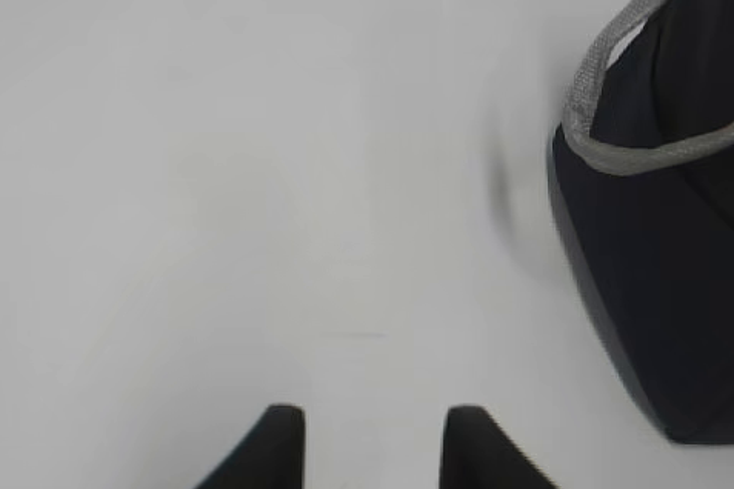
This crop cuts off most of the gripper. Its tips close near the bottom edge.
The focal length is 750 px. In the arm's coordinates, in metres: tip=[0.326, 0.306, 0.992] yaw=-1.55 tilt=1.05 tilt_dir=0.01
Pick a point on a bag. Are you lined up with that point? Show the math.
Bag: at (720, 229)
Where the gripper would land if lowered straight down: below the picture
Gap right in the picture ≈ 0.157 m
Gap up in the picture ≈ 0.181 m
Picture right, in the arm's axes = (cos(yaw), sin(yaw)) = (cos(-1.55), sin(-1.55)) = (0.021, -1.000)
Picture up, in the arm's axes = (-sin(yaw), cos(yaw)) = (1.000, 0.021)
Move = gap right × picture right + gap up × picture up = 0.157 × (0.021, -1.000) + 0.181 × (1.000, 0.021) = (0.184, -0.153) m
Goal = tip + move = (0.326, 0.306) + (0.184, -0.153) = (0.510, 0.153) m
Distance to move = √(0.184² + (-0.153)²) = 0.239 m
Lined up (within 0.02 m)? 0.239 ≥ 0.02, so no
